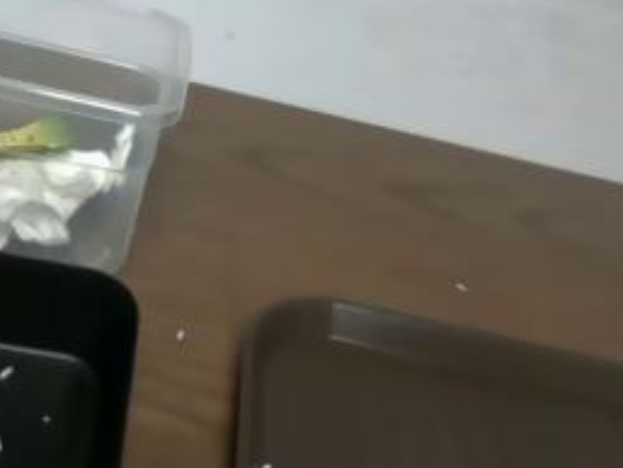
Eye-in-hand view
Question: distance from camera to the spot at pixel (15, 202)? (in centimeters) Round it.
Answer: Somewhere near 34cm.

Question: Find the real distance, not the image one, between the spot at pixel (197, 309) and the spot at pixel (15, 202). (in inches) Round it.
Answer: Somewhere around 4in.

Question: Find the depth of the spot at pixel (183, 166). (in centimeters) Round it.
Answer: 50cm, roughly.

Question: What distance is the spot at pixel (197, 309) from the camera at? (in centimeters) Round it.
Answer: It's about 38cm away.

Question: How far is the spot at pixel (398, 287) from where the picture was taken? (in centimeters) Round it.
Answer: I'd say 45cm.

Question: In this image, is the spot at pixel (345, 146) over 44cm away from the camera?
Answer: Yes

